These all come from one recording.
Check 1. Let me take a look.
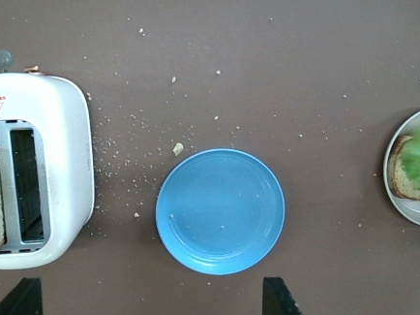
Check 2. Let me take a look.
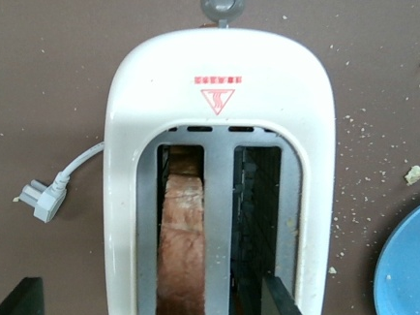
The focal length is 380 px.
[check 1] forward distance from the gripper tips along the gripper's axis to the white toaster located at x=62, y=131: 259 millimetres.
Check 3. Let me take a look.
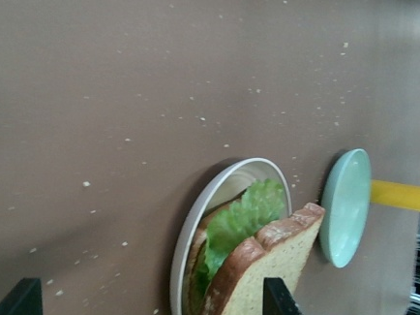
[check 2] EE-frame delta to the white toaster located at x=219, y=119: 32 millimetres to the right, 72 millimetres up, 38 millimetres forward.
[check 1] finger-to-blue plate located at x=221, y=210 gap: 434 millimetres.
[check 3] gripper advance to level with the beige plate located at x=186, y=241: 131 millimetres.
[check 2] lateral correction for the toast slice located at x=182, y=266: Right.
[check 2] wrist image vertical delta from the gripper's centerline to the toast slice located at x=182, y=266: 18 millimetres up.
